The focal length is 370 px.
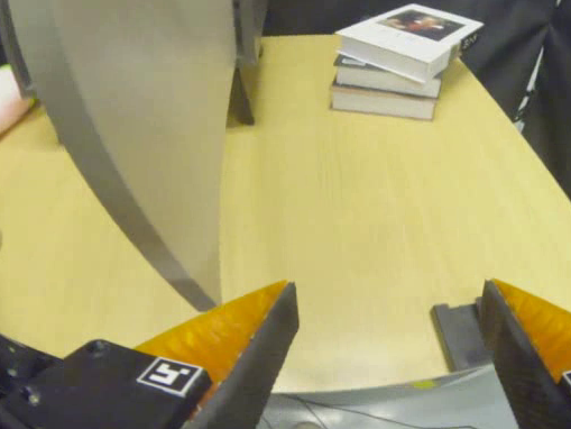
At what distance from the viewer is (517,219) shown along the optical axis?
0.367m

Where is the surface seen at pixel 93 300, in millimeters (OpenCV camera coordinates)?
(-203, 102, 333)

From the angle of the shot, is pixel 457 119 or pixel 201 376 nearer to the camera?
pixel 201 376

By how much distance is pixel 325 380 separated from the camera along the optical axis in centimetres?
28.3

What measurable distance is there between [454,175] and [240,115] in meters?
0.301

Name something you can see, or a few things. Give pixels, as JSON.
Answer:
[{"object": "cabinet door", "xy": [135, 43]}]

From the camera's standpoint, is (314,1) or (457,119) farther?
(314,1)

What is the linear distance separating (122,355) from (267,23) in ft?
2.625

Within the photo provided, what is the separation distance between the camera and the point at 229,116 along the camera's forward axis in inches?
20.18

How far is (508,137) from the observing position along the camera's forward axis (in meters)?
0.459

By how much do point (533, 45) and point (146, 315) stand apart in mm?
1085

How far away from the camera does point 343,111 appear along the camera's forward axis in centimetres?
50.9

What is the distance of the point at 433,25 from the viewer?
48.2 centimetres

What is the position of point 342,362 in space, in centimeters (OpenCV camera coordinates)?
(4.1, 14.4, 29.2)

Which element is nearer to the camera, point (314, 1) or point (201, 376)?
point (201, 376)

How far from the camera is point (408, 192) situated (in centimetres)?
40.7

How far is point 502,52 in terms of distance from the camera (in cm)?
76.0

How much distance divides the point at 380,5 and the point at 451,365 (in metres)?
0.792
